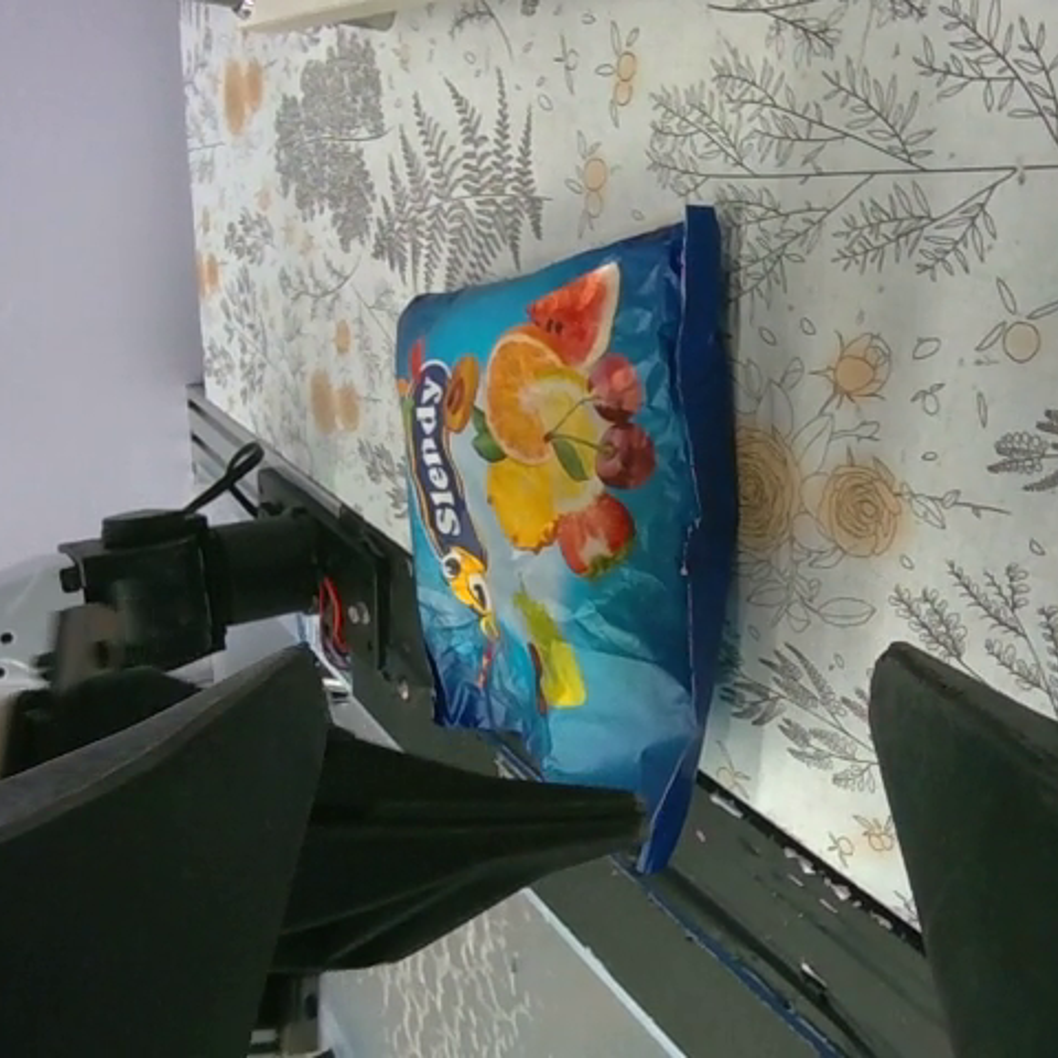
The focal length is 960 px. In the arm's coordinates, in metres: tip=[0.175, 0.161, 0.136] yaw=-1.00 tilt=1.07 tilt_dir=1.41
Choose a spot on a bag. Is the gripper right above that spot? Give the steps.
Bag: at (563, 362)
Spot straight below the gripper: (1048, 534)
Offset right in the picture ≈ -0.147 m
Offset up in the picture ≈ 0.035 m
Picture right, in the arm's axes = (cos(yaw), sin(yaw)) = (cos(-1.00), sin(-1.00)) = (0.540, -0.841)
Picture up, in the arm's axes = (-sin(yaw), cos(yaw)) = (0.841, 0.540)
Move = offset right × picture right + offset up × picture up = -0.147 × (0.540, -0.841) + 0.035 × (0.841, 0.540) = (-0.050, 0.143) m
Target = tip + move = (0.175, 0.161) + (-0.050, 0.143) = (0.125, 0.304) m
Length of the move = √((-0.050)² + 0.143²) = 0.151 m
Lined up (within 0.02 m)? 0.151 ≥ 0.02, so no
